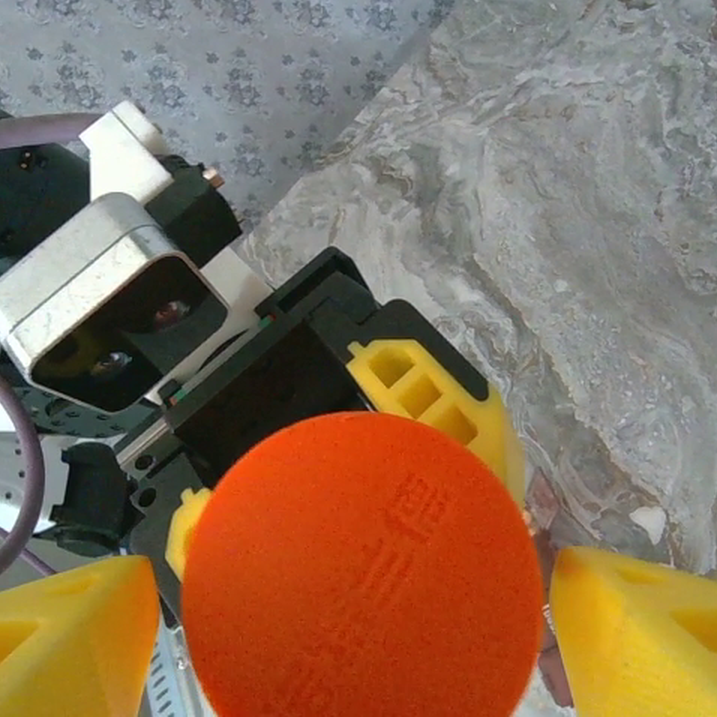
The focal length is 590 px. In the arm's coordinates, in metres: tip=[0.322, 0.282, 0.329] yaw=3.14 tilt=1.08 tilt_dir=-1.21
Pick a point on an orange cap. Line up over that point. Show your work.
Orange cap: pixel (360, 576)
Spot straight below the gripper: (353, 579)
Offset right in the image ~ 0.011 m
Offset up in the image ~ -0.002 m
Image right, in the arm's axes = (cos(yaw), sin(yaw)) = (cos(3.14), sin(3.14)) = (-1.000, 0.002)
Image up, in the arm's axes = (-sin(yaw), cos(yaw)) = (-0.002, -1.000)
Move = offset right * image right + offset up * image up = 0.011 * (-1.000, 0.002) + (-0.002) * (-0.002, -1.000) = (-0.011, 0.002) m
Target = tip + move = (0.322, 0.282) + (-0.011, 0.002) = (0.311, 0.284) m
Length of the move = sqrt((-0.011)**2 + 0.002**2) = 0.011 m
Lined up before the move (within 0.02 m)? 0.011 < 0.02, so yes
